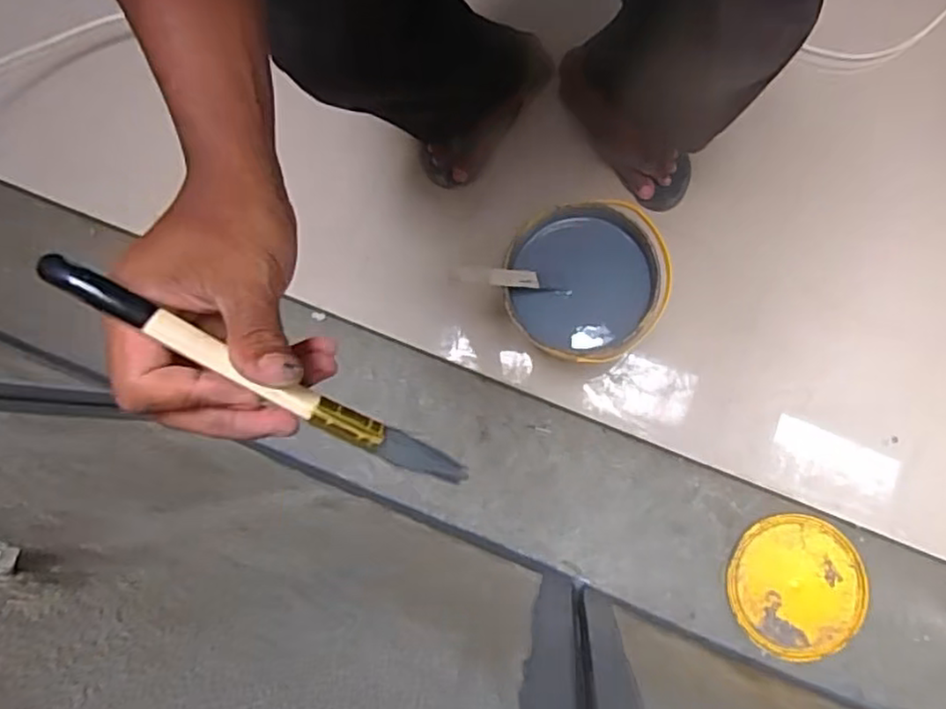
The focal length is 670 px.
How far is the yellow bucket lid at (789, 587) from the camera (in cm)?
92.3
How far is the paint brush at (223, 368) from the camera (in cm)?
27.3
